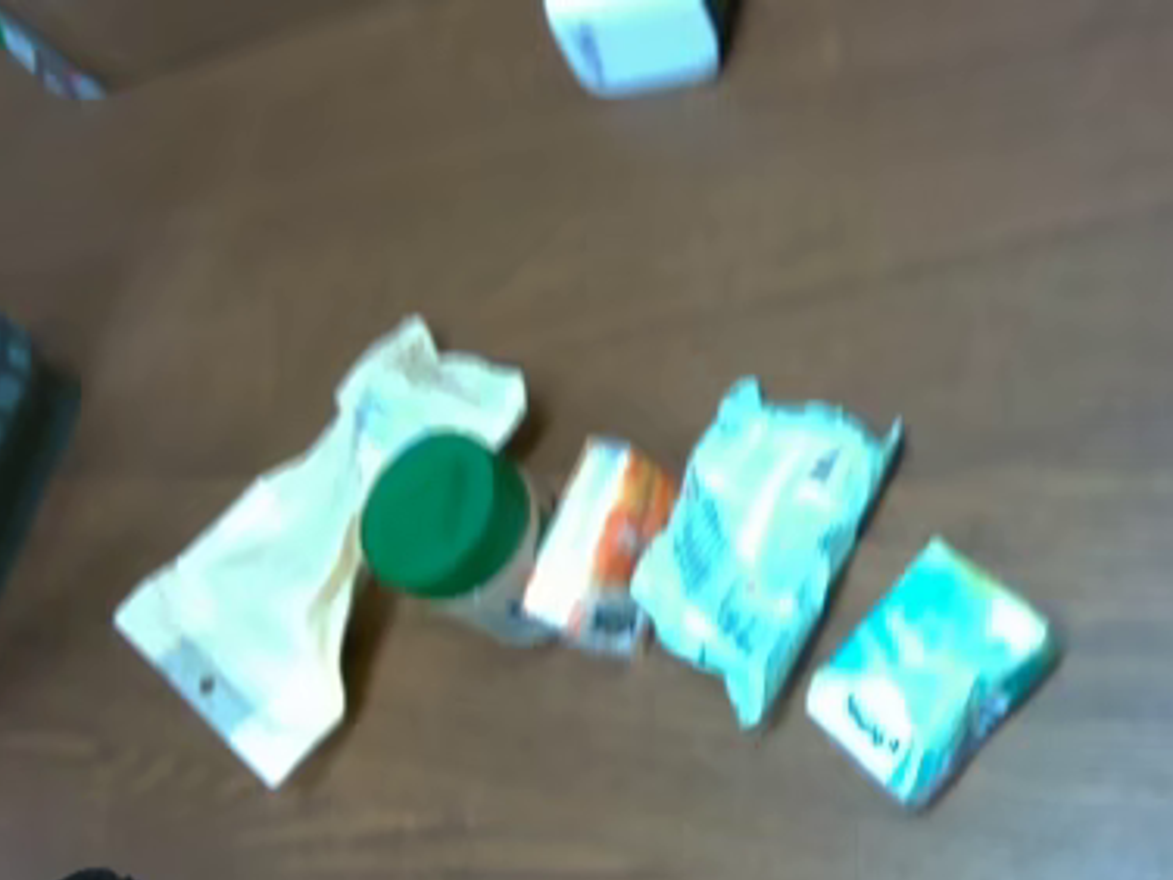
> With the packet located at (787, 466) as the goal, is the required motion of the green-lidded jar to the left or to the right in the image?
right
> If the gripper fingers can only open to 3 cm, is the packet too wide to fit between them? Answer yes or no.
yes
